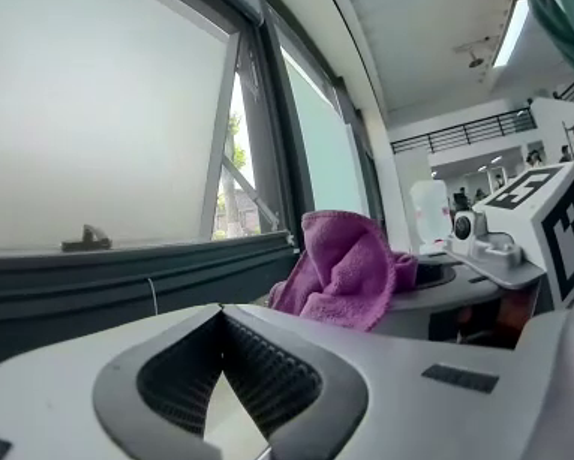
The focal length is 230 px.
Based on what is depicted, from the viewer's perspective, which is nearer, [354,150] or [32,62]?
[32,62]

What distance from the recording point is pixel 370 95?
2.538 m

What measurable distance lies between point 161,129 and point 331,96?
1.963 m

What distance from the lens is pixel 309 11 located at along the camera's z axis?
121.8 centimetres

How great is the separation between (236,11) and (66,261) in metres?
0.833

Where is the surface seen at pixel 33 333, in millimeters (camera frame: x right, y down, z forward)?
(-230, 116, 125)

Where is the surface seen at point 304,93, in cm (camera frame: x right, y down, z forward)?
(14.0, -77.4, 119.5)

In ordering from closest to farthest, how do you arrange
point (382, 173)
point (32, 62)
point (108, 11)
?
point (32, 62), point (108, 11), point (382, 173)

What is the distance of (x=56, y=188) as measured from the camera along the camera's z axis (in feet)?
0.943

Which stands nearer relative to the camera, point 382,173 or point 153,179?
point 153,179

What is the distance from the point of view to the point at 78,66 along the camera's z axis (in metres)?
0.262

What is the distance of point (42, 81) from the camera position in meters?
0.208

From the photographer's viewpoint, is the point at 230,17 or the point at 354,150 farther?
the point at 354,150

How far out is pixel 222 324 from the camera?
0.331ft

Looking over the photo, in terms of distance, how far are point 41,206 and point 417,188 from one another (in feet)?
6.656

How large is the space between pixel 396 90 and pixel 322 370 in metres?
3.797

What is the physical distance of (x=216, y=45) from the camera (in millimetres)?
596

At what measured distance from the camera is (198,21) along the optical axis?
495mm

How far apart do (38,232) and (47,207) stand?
56 mm

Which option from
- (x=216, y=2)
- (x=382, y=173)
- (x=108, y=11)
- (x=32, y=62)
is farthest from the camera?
(x=382, y=173)

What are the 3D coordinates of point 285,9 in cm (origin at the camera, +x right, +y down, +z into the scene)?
(9.9, -147.3, 115.1)

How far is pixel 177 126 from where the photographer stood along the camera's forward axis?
1.728 feet

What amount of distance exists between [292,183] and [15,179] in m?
0.646
